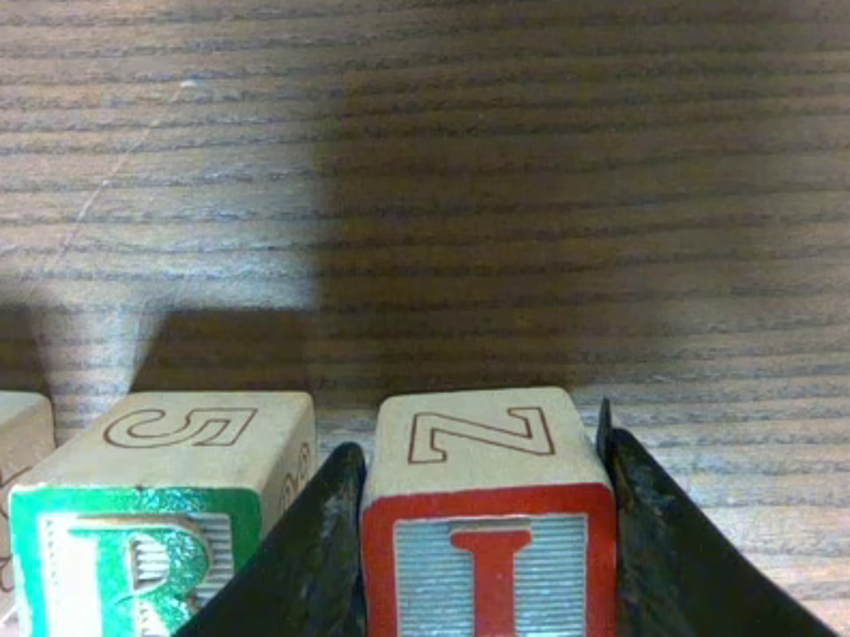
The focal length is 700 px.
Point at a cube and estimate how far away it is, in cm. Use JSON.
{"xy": [147, 509], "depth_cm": 8.1}
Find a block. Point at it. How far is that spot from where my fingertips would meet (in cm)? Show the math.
Where the fingertips would meet: pixel (470, 503), depth ≈ 9.5 cm
Block: pixel (490, 509), depth ≈ 7.9 cm
Ahead = object depth - fingertip depth = 7.9 - 9.5 = -1.6 cm
Right of the fingertips ≈ 0.2 cm
Down from the fingertips ≈ -0.5 cm
Total distance = √(ahead² + right² + down²) = √((-1.6)² + 0.2² + (-0.5)²) = 1.7 cm
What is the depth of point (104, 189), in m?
0.105
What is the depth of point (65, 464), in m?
0.086
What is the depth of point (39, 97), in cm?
10.2
